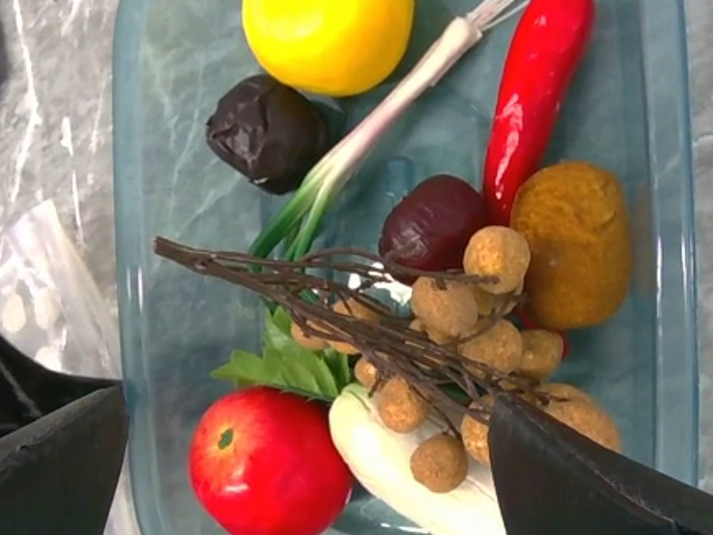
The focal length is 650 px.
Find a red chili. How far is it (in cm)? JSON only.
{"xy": [552, 35], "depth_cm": 26.5}
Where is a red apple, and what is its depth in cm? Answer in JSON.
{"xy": [267, 469], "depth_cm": 29.2}
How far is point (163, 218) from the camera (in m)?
0.41
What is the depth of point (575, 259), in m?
0.24
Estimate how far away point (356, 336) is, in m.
0.22
